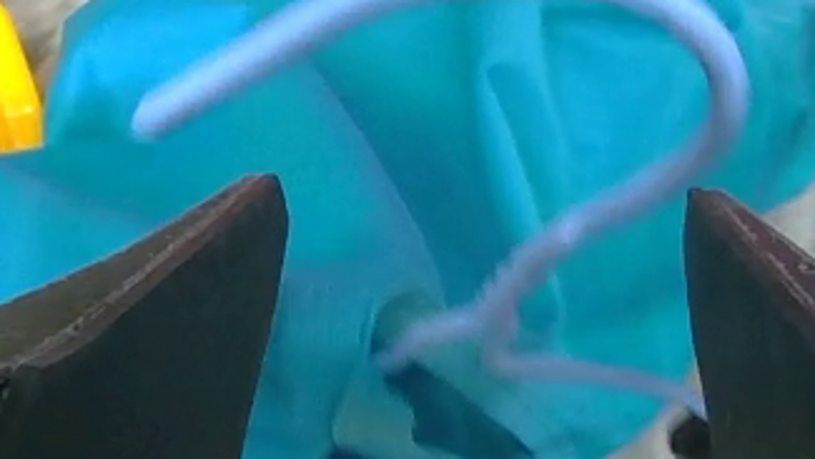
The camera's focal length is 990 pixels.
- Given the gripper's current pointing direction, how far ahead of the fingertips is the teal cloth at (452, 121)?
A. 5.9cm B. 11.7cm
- B.
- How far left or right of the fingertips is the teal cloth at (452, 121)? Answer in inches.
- 0.7in left
